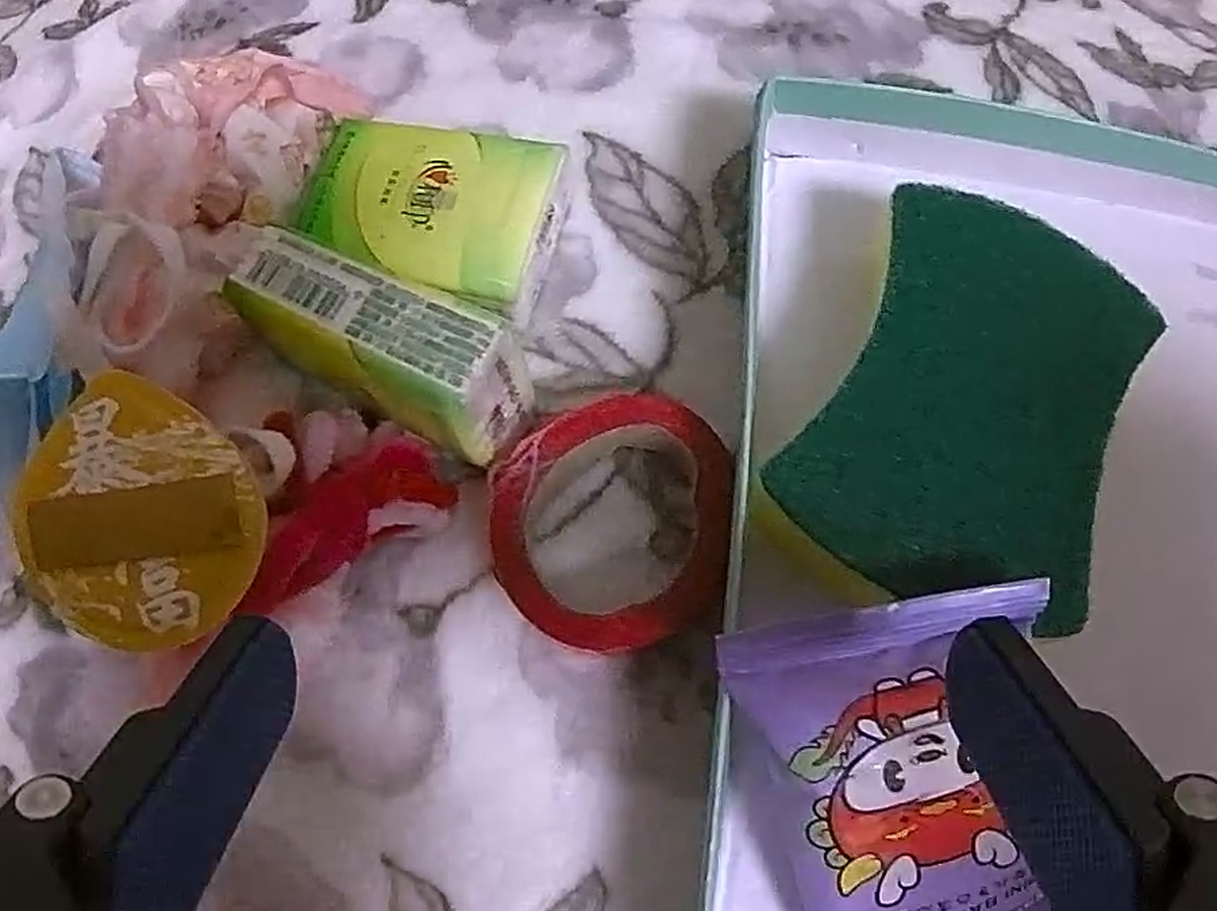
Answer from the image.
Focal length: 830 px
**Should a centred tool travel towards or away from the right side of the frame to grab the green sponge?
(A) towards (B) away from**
A

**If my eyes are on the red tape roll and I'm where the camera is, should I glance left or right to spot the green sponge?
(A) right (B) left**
A

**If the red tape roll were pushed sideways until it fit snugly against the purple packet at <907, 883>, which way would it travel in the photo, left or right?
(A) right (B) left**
A

